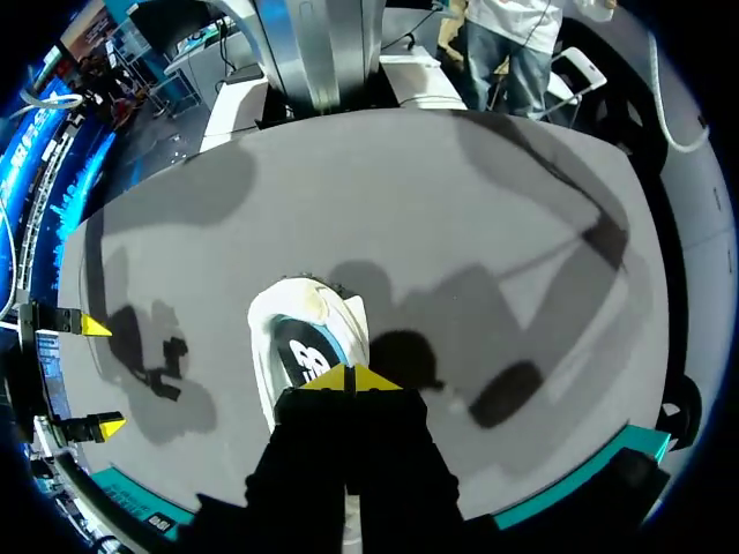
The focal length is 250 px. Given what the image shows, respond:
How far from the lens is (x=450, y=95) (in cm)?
56.7

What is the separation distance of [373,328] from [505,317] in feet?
0.488

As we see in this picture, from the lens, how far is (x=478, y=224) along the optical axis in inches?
10.17

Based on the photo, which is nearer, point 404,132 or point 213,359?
point 213,359

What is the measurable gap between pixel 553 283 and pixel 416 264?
189 millimetres

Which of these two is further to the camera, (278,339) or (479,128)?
(479,128)

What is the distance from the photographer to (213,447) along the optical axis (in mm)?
215

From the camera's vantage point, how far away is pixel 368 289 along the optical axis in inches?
9.81

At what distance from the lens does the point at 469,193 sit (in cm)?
26.6

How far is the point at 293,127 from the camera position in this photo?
29.5 cm

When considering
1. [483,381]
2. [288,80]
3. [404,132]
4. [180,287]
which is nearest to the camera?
[483,381]

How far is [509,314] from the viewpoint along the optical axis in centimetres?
23.8

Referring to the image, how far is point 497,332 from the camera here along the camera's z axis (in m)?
0.235

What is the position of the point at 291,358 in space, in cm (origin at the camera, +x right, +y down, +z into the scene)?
(-5.1, 6.0, 16.8)

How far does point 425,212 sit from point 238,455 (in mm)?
373

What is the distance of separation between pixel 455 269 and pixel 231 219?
10.73 inches

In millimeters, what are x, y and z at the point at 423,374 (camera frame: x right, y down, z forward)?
(63, 100, 230)
